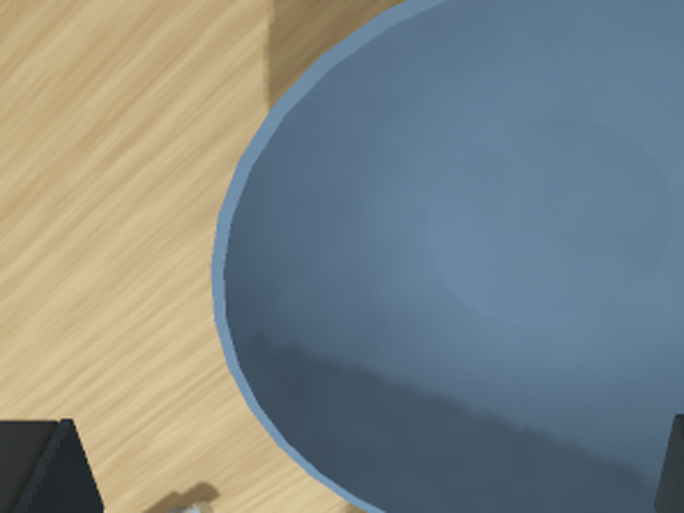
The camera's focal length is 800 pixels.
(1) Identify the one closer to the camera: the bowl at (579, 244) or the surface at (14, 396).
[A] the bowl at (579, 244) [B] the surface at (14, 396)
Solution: [A] the bowl at (579, 244)
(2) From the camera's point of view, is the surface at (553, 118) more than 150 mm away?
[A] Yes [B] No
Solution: [A] Yes
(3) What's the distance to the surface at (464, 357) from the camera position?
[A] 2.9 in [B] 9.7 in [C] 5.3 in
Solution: [B] 9.7 in
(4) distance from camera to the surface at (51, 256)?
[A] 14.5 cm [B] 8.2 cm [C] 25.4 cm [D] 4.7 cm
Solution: [C] 25.4 cm
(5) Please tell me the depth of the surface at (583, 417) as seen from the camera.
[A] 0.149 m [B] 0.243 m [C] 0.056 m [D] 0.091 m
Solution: [B] 0.243 m
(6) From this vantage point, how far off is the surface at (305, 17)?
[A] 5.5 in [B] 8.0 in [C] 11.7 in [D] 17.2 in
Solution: [B] 8.0 in
